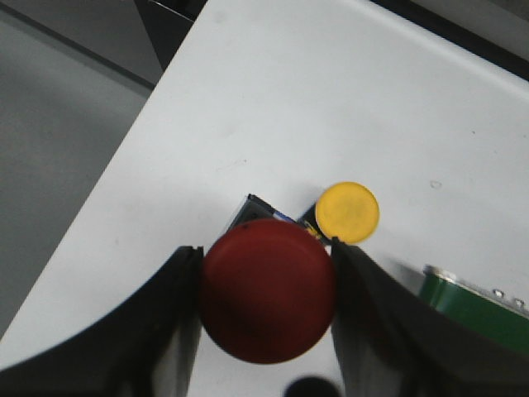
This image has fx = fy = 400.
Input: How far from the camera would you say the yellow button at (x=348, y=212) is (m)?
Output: 0.239
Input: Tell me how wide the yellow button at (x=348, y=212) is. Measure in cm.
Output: 3.6
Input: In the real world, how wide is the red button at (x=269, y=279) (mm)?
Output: 37
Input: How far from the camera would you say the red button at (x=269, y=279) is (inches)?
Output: 4.3
